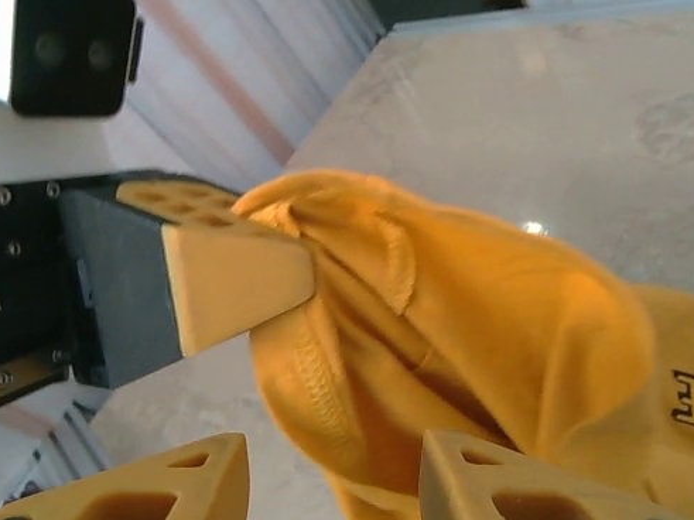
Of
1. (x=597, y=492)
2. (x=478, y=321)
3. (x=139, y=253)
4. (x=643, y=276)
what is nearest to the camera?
(x=597, y=492)

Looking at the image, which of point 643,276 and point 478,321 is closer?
point 478,321

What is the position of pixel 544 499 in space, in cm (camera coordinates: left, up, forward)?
(-2.6, -3.1, 7.3)

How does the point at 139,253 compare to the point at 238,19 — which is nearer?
the point at 139,253

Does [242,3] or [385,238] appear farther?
[242,3]

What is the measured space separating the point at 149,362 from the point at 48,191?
0.060 metres

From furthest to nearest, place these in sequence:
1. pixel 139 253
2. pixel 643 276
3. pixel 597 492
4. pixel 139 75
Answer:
pixel 139 75, pixel 643 276, pixel 139 253, pixel 597 492

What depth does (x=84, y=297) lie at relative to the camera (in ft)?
0.541

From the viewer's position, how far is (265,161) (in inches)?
33.95

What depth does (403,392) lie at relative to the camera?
17.0 centimetres

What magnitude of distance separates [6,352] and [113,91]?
0.088 meters

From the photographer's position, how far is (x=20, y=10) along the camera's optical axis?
144 mm

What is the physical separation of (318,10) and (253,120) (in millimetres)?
205

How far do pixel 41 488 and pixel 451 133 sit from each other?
65.8cm

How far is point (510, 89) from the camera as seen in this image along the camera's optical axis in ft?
2.099

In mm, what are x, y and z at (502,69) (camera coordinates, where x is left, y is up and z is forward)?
(-186, 228, 669)

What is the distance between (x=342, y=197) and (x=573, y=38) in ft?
1.928

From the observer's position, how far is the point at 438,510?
81mm

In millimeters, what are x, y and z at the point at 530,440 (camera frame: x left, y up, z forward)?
(-55, -54, 168)

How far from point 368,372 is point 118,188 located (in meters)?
0.093

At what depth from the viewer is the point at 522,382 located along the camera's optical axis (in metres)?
0.169

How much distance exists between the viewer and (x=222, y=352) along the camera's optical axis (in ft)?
2.105

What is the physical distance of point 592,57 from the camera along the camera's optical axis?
598 millimetres
